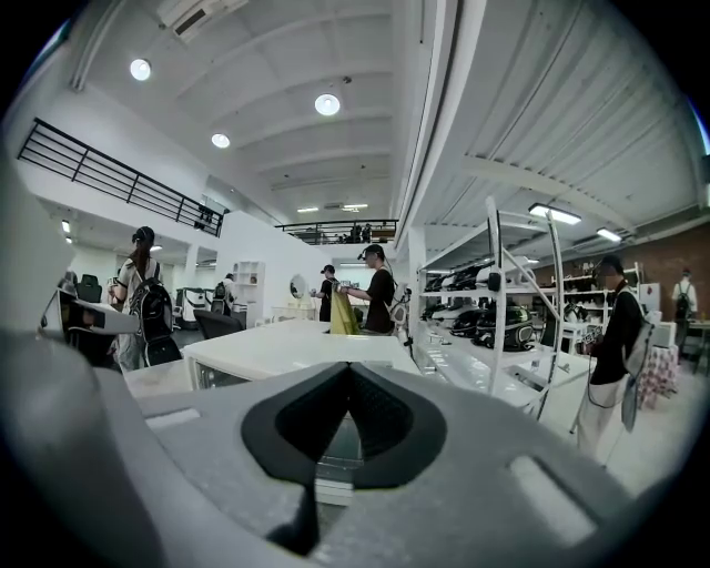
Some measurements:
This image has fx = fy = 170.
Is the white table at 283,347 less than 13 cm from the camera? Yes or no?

no

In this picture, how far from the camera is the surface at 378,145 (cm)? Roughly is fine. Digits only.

428

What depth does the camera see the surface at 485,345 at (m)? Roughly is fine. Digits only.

0.96

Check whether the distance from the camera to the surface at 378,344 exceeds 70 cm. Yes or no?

no

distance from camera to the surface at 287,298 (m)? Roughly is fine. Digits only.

3.88

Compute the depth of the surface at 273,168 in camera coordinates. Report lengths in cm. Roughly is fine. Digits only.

495

